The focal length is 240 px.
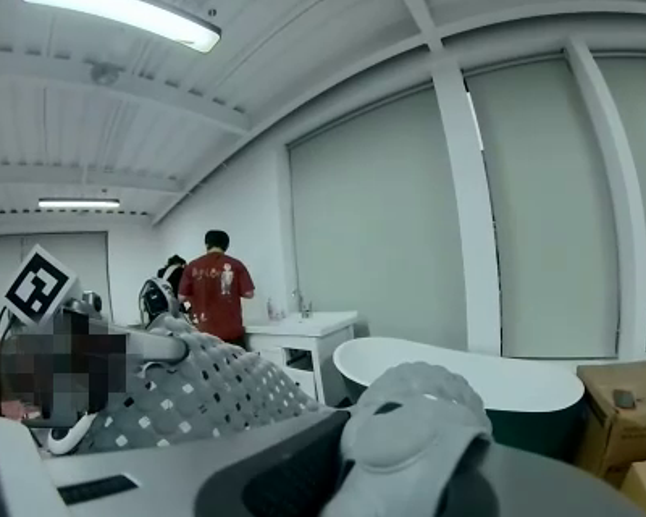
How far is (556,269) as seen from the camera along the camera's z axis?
1.101m

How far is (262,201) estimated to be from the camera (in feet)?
8.522

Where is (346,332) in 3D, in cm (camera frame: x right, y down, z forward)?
(16.6, 54.0, 173.3)

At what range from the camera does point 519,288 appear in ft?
4.091

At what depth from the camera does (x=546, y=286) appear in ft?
3.724

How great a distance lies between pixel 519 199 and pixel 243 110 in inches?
103.59

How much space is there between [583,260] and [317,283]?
2.092 m

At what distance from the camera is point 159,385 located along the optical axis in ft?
0.657

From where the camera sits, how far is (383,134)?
74.71 inches

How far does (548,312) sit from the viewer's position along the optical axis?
1.114 m

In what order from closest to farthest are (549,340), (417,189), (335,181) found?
(549,340) → (417,189) → (335,181)

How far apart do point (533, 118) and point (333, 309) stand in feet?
7.096

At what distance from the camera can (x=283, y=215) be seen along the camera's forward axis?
2454 millimetres

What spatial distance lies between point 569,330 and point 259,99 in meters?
3.192

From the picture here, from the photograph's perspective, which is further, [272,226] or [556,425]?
[272,226]

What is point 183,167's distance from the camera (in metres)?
3.389

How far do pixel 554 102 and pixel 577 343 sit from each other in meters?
1.610

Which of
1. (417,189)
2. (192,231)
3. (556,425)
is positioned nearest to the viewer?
(556,425)

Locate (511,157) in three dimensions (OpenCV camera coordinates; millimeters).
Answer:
(1208, -714, 1297)

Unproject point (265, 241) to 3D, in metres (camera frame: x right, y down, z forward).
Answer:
(-0.593, -0.179, 2.544)

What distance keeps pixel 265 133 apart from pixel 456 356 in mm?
2817

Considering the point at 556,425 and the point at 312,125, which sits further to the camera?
the point at 312,125
